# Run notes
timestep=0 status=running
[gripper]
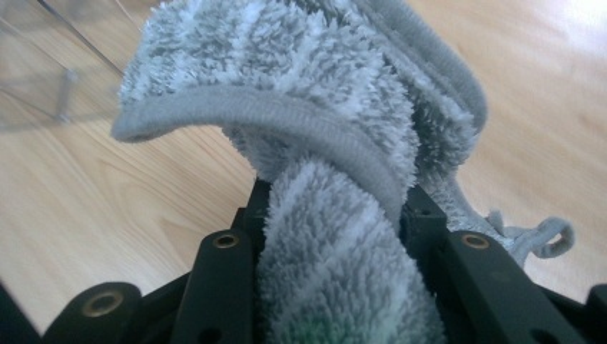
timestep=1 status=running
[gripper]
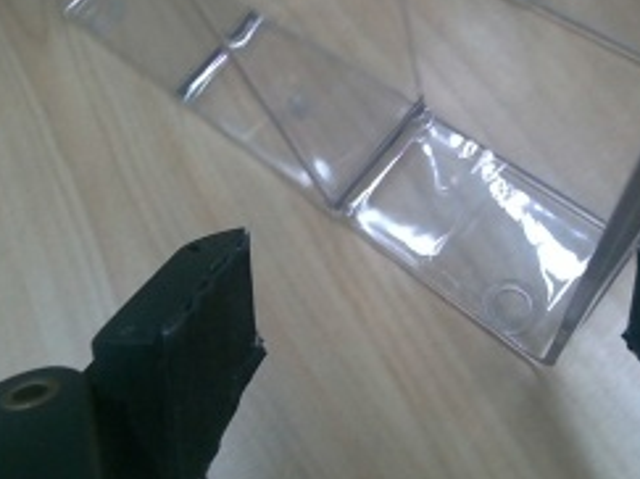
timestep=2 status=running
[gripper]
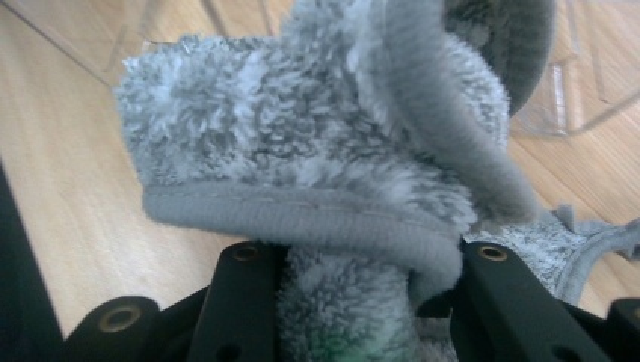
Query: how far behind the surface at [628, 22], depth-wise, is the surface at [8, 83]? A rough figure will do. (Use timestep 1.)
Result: Depth difference is 7 cm.
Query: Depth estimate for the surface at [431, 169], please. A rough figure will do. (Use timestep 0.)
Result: Close to 11 cm.
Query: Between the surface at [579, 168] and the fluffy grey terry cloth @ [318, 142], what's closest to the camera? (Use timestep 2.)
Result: Going with the fluffy grey terry cloth @ [318, 142].
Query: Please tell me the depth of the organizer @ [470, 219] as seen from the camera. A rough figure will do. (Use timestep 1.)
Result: It's 17 cm away.
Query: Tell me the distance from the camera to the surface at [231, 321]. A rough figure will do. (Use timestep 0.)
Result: Looks like 5 cm.
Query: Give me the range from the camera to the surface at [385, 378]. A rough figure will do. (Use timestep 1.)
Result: Somewhere near 16 cm.
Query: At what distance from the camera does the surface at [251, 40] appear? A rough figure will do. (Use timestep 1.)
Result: Estimated at 22 cm.
